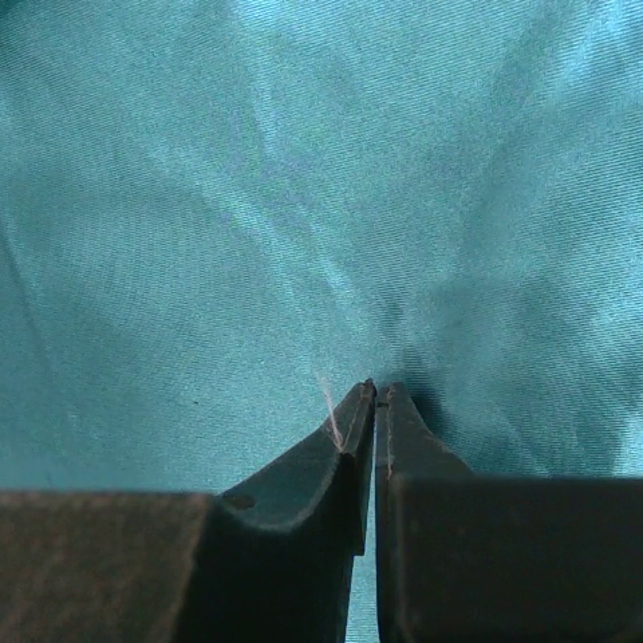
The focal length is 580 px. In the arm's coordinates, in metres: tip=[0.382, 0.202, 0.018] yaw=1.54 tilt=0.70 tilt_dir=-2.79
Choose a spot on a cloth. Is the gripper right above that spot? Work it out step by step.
Cloth: at (586, 213)
Spot straight below the gripper: (379, 390)
Offset right in the picture ≈ 0.049 m
Offset up in the picture ≈ 0.047 m
Picture right, in the arm's axes = (cos(yaw), sin(yaw)) = (cos(1.54), sin(1.54)) = (0.031, 1.000)
Picture up, in the arm's axes = (-sin(yaw), cos(yaw)) = (-1.000, 0.031)
Move = offset right × picture right + offset up × picture up = 0.049 × (0.031, 1.000) + 0.047 × (-1.000, 0.031) = (-0.045, 0.050) m
New position = tip + move = (0.382, 0.202) + (-0.045, 0.050) = (0.337, 0.252) m
Distance to move = √((-0.045)² + 0.050²) = 0.067 m
Lined up (within 0.02 m)? 0.067 ≥ 0.02, so no
